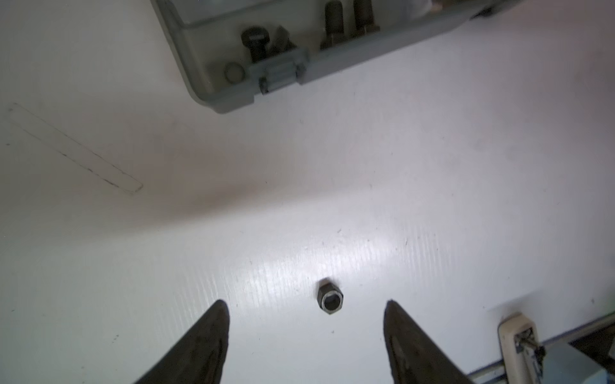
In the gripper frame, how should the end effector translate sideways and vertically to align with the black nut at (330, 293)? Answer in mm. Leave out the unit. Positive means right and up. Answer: 20, -70
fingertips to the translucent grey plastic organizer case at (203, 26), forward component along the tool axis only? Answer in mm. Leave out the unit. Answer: 129
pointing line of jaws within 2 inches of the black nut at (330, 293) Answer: No.
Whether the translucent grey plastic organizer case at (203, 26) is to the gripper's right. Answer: No.
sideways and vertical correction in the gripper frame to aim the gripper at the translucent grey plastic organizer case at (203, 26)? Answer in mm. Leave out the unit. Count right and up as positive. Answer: -75, 118
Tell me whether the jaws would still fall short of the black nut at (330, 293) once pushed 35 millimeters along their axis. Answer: Yes.
